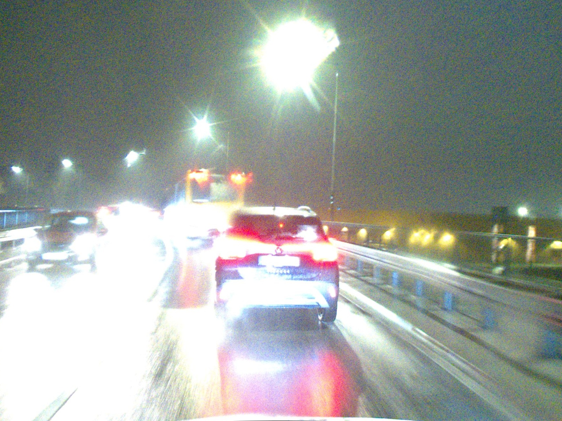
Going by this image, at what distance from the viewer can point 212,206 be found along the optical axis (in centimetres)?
2326

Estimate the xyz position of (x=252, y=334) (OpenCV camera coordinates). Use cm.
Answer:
(-33, 138, 663)

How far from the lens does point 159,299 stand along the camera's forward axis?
9718mm

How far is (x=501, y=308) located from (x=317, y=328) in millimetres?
2159

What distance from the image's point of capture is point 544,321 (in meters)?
5.30

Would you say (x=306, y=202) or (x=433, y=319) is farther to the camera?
(x=433, y=319)

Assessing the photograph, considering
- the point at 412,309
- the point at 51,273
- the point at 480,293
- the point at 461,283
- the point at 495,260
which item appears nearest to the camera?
the point at 480,293

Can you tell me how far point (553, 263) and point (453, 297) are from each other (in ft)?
11.6

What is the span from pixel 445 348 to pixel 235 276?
8.25ft

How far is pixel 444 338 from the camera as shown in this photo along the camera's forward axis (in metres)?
6.65

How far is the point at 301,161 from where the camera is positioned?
6928 mm

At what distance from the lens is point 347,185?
707 cm

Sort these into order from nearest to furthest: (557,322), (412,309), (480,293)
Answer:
1. (557,322)
2. (480,293)
3. (412,309)

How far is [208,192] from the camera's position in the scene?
23271 millimetres

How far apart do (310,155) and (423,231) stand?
10717mm

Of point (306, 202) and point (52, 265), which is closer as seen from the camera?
point (306, 202)

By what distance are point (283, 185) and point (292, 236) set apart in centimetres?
60

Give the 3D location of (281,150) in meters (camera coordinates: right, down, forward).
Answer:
(0.00, -0.69, 6.82)

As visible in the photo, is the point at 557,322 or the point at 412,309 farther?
the point at 412,309

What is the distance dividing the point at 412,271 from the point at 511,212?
37.7 feet

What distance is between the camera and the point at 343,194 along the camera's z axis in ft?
21.9

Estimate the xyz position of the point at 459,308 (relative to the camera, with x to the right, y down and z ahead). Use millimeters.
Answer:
(2619, 1373, 8319)

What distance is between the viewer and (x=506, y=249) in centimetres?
1222
